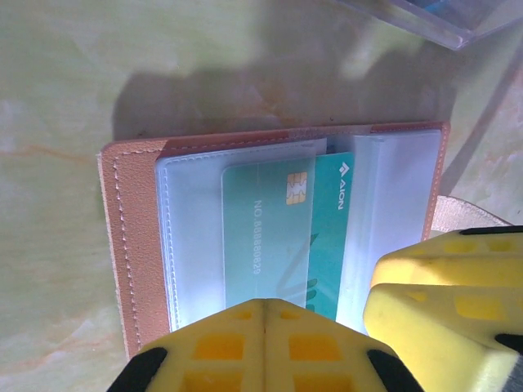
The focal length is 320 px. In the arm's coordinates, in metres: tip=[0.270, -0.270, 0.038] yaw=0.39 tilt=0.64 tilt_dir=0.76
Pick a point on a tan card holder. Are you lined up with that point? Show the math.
Tan card holder: pixel (122, 245)
Spot straight below the gripper: (239, 274)
Error right in the picture ~ -0.033 m
Error up in the picture ~ 0.016 m
Picture right, in the arm's axes = (cos(yaw), sin(yaw)) = (cos(0.39), sin(0.39)) = (0.925, 0.380)
Picture up, in the arm's axes = (-sin(yaw), cos(yaw)) = (-0.380, 0.925)
Move = error right * picture right + error up * picture up = -0.033 * (0.925, 0.380) + 0.016 * (-0.380, 0.925) = (-0.037, 0.002) m
Goal = tip + move = (0.270, -0.270) + (-0.037, 0.002) = (0.233, -0.268) m
Distance to move = sqrt((-0.037)**2 + 0.002**2) = 0.037 m
Lined up (within 0.02 m)? 0.037 >= 0.02, so no
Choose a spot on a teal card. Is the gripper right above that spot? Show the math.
Teal card: pixel (270, 237)
Spot straight below the gripper: (239, 274)
Error right in the picture ~ 0.011 m
Error up in the picture ~ 0.012 m
Picture right, in the arm's axes = (cos(yaw), sin(yaw)) = (cos(0.39), sin(0.39)) = (0.925, 0.380)
Picture up, in the arm's axes = (-sin(yaw), cos(yaw)) = (-0.380, 0.925)
Move = error right * picture right + error up * picture up = 0.011 * (0.925, 0.380) + 0.012 * (-0.380, 0.925) = (0.006, 0.015) m
Goal = tip + move = (0.270, -0.270) + (0.006, 0.015) = (0.276, -0.255) m
Distance to move = sqrt(0.006**2 + 0.015**2) = 0.016 m
Lined up (within 0.02 m)? 0.016 < 0.02, so yes
